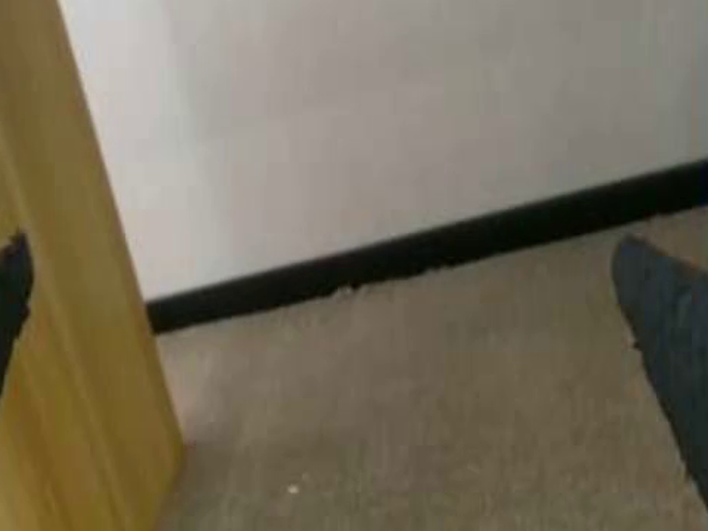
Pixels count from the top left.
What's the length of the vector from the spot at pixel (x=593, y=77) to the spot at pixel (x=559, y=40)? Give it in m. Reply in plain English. They're about 0.058 meters apart.
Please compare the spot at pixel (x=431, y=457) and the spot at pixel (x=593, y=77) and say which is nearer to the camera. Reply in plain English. The spot at pixel (x=431, y=457) is the nearer one.
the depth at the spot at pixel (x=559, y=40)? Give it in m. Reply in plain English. Roughly 0.970 meters from the viewpoint.
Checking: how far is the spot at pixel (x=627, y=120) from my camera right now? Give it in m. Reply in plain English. Somewhere near 0.992 meters.
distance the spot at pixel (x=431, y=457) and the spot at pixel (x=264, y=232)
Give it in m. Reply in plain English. They're about 0.421 meters apart.
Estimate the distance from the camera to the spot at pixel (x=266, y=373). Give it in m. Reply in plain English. Roughly 0.979 meters.
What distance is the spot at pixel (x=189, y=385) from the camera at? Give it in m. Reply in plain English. 1.000 meters or so.
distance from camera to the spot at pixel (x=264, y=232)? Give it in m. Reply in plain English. Roughly 1.082 meters from the viewpoint.
